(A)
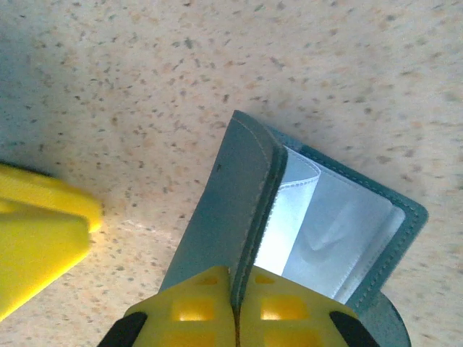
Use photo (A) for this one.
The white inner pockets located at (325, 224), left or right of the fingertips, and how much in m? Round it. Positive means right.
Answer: +0.04
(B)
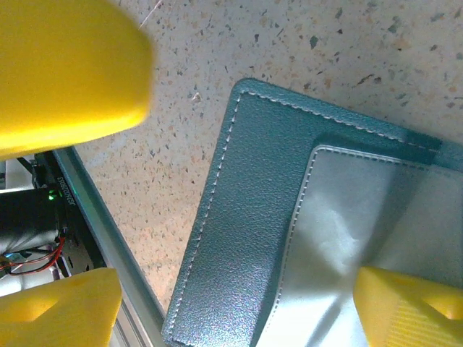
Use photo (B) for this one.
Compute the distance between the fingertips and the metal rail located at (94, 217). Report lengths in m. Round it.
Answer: 0.23
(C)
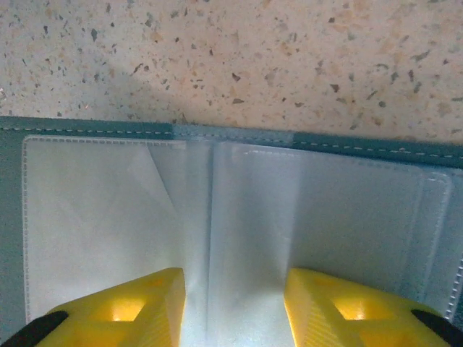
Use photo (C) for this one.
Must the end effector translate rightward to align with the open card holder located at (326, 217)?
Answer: Yes
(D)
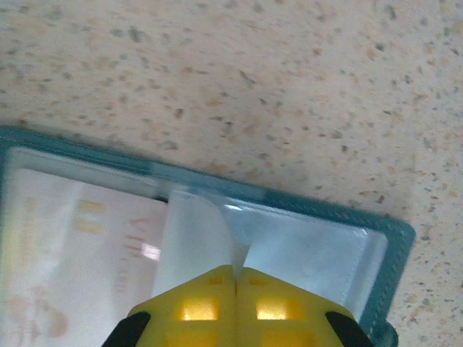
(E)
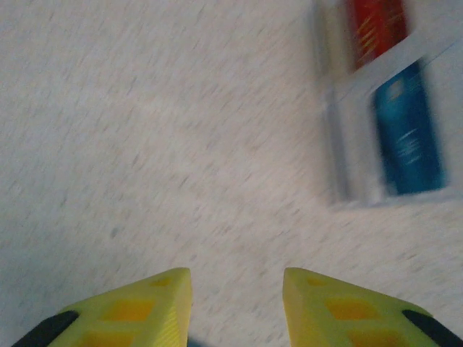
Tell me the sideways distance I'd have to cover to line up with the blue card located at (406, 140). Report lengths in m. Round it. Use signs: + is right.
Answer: +0.12
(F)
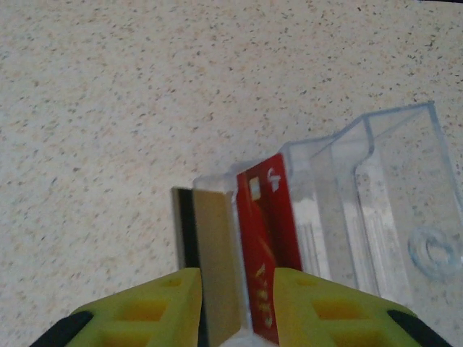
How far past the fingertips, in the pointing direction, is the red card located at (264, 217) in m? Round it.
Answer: 0.05
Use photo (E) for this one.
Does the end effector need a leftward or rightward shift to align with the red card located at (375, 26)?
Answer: right
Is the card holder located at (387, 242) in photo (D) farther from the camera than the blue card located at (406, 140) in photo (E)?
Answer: No
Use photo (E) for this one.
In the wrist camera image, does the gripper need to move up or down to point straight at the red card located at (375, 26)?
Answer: up
